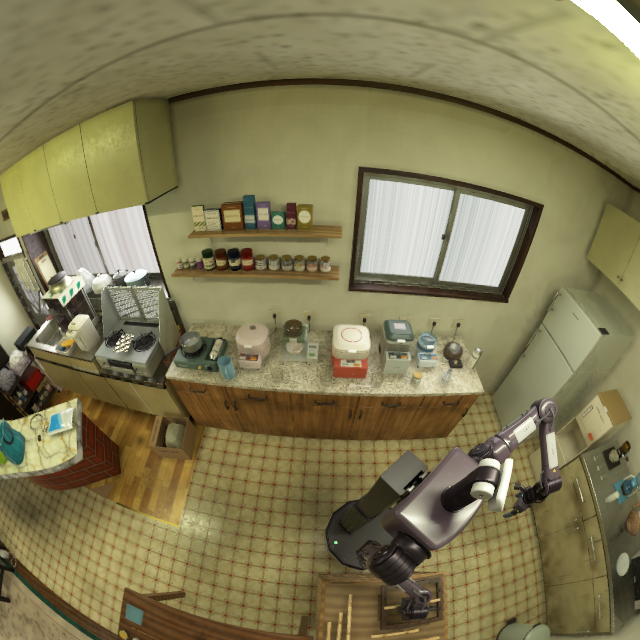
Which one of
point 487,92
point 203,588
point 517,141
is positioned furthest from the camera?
point 203,588

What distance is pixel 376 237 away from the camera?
1675 millimetres

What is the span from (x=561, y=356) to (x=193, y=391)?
270.1 cm

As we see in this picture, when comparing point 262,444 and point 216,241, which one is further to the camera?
point 262,444

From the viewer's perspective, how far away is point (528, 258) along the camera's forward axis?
1.534m

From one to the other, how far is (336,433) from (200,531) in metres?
1.351

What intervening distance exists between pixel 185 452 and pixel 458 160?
2761 millimetres

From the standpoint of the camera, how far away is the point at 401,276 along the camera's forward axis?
1841mm

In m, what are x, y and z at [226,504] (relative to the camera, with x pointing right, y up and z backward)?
(-0.718, -1.417, -1.695)

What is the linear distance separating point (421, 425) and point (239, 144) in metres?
2.260

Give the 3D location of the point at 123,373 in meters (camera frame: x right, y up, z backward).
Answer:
(-1.592, -0.433, -1.802)

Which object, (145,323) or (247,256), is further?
(145,323)

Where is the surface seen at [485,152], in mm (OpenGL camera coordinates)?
(929, 940, -1145)

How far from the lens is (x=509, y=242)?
1558 millimetres

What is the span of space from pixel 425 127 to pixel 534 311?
1.721 metres

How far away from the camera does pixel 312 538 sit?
1538mm

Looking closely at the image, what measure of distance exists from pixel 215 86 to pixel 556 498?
3489 millimetres

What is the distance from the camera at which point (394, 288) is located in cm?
179.9

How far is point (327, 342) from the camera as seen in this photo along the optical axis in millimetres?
1963

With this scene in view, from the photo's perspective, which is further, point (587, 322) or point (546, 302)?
point (546, 302)

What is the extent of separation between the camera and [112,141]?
876mm

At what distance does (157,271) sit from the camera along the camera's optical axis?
6.971ft

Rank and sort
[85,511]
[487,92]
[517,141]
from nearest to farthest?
[487,92] → [517,141] → [85,511]
